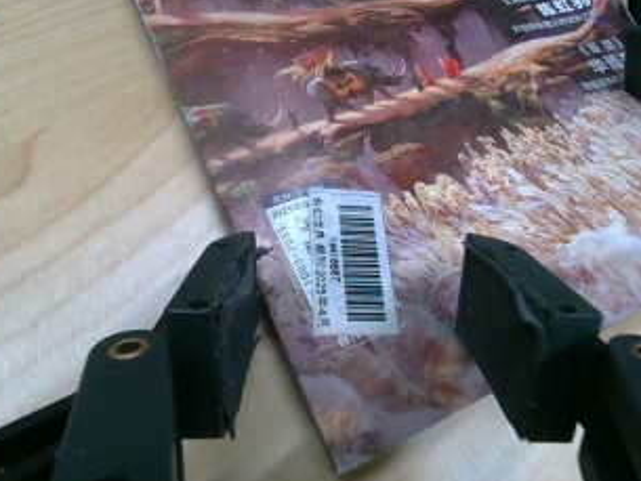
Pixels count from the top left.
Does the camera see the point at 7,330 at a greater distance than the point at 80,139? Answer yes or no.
no
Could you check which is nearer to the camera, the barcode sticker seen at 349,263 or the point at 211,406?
the point at 211,406
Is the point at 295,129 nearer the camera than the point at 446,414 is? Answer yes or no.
no
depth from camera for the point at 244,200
roughly 4.0 in
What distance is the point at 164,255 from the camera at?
roughly 4.4 in
